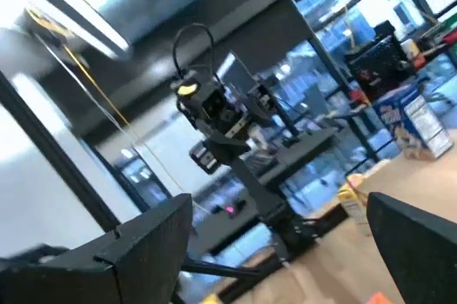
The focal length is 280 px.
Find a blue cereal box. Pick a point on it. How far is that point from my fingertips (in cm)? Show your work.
Where the fingertips would meet: at (283, 204), depth ≈ 10.9 cm
Blue cereal box: at (404, 111), depth ≈ 43.4 cm
Ahead = object depth - fingertip depth = 43.4 - 10.9 = 32.5 cm
Right of the fingertips ≈ 21.9 cm
Down from the fingertips ≈ -8.9 cm
Straight-line distance = √(ahead² + right² + down²) = √(32.5² + 21.9² + (-8.9)²) = 40.2 cm
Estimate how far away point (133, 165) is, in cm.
354.7
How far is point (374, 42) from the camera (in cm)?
224.1
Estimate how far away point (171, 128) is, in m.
3.52
